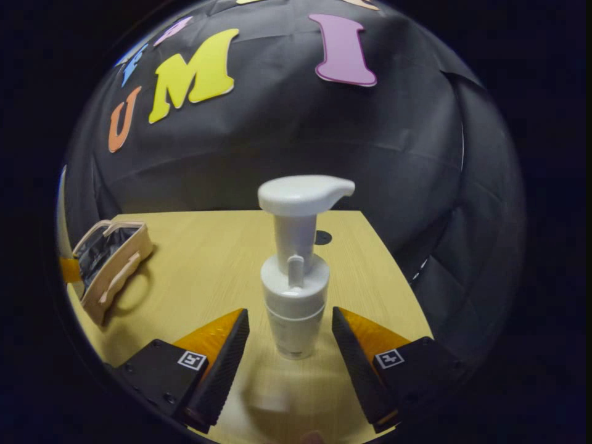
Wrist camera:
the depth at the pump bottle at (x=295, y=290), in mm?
approximately 110 mm
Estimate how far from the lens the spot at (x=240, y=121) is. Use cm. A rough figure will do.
approximately 50 cm
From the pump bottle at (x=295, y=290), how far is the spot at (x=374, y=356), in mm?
approximately 62 mm
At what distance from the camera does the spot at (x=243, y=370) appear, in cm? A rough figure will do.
approximately 17 cm
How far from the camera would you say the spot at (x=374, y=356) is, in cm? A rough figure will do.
approximately 7 cm
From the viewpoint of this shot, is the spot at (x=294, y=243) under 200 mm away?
yep
